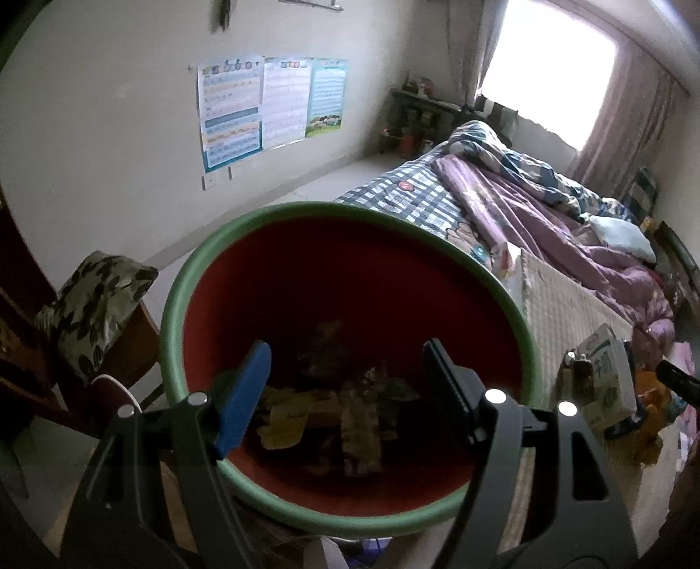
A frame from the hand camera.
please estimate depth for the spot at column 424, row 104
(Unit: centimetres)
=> Close to 227.7 centimeters.
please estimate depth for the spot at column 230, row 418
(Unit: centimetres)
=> Close to 6.9 centimeters.
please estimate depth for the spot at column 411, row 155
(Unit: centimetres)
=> Close to 257.4 centimeters.
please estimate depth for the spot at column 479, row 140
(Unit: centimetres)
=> Close to 138.6 centimeters.
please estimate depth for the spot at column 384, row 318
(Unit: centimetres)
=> Close to 27.9 centimeters.
